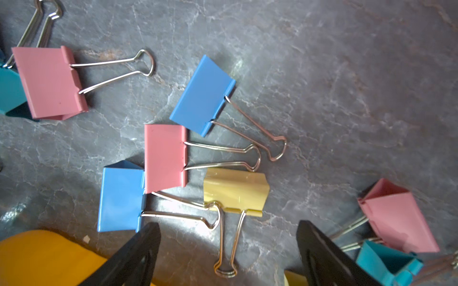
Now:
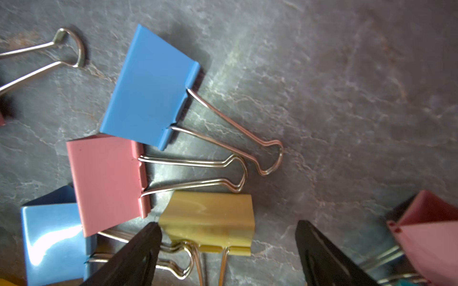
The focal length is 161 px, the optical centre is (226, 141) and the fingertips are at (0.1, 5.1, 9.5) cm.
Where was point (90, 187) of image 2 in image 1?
[153, 158]
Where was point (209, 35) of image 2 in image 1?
[241, 62]
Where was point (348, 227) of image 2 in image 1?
[331, 204]
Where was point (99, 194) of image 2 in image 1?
[158, 164]
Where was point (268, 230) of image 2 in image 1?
[273, 203]
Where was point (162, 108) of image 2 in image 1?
[208, 108]
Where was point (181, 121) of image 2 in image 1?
[217, 118]
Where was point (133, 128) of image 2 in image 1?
[191, 119]
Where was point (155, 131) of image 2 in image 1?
[202, 123]
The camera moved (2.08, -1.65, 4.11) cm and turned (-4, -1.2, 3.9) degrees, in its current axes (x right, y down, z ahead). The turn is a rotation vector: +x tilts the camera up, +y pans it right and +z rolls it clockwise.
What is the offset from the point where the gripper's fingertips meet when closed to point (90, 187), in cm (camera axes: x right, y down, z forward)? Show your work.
Match in image 1: (153, 158)
Lens distortion: small
Without the rotation = (153, 158) rotated by (4, 1.2, -3.9) degrees = (158, 151)
Shift in x = 158 − 90 = 68 px
Pixels from centre = 158 − 226 = -68 px
Depth = (focal length × move right − pixels from centre × move ahead) ÷ shift = (161 × 2.08 − (-68) × 4.11) ÷ 68 = (334.88 − (-279.48)) ÷ 68 = 614.36 ÷ 68 = 9.0 cm
Right of the camera = (x − centre x) × depth ÷ focal length = (90 − 226) × 9.0 ÷ 161 = -7.6 cm
Down from the camera = (y − centre y) × depth ÷ focal length = (187 − 141) × 9.0 ÷ 161 = 2.6 cm
Offset = (right, down, depth) − fingertips = (-7.6, 2.6, 9.0) − (0.1, 5.1, 9.5) = (-7.7, -2.5, -0.5) cm
If I closed now, would that point be between the fingertips? no
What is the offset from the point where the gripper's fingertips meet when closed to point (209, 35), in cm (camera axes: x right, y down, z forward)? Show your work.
Match in image 1: (241, 62)
Lens distortion: small
Without the rotation = (241, 62) rotated by (4, 1.2, -3.9) degrees = (239, 46)
Shift in x = 239 − 209 = 30 px
Pixels from centre = 239 − 226 = 13 px
Depth = (focal length × move right − pixels from centre × move ahead) ÷ shift = (161 × 2.08 − 13 × 4.11) ÷ 30 = (334.88 − 53.43) ÷ 30 = 281.45 ÷ 30 = 9.4 cm
Right of the camera ≈ -1.0 cm
Down from the camera ≈ -5.8 cm
Offset = (right, down, depth) − fingertips = (-1.0, -5.8, 9.4) − (0.1, 5.1, 9.5) = (-1.1, -10.9, -0.1) cm
If I closed now, would that point be between the fingertips? no
